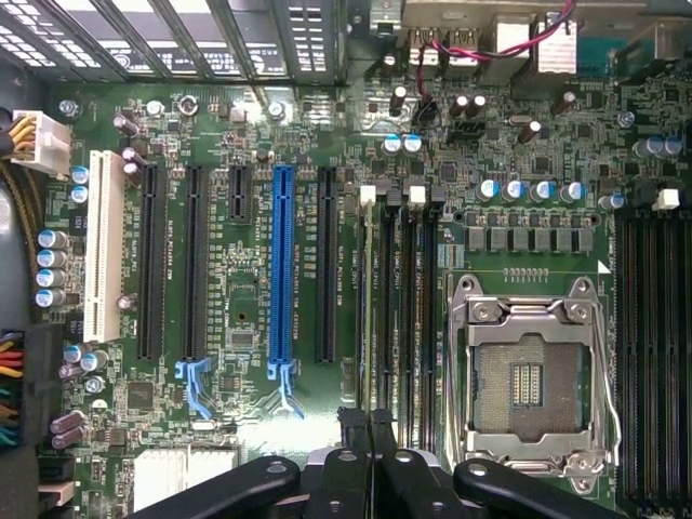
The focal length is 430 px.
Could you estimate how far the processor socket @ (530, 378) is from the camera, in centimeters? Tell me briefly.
That's 19.9 centimetres.
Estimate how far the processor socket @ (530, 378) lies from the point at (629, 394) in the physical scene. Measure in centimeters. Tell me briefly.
About 4.9 centimetres.
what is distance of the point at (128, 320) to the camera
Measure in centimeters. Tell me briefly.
Somewhere near 20.0 centimetres.
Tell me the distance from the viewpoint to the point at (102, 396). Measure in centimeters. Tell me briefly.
Its depth is about 19.9 centimetres.
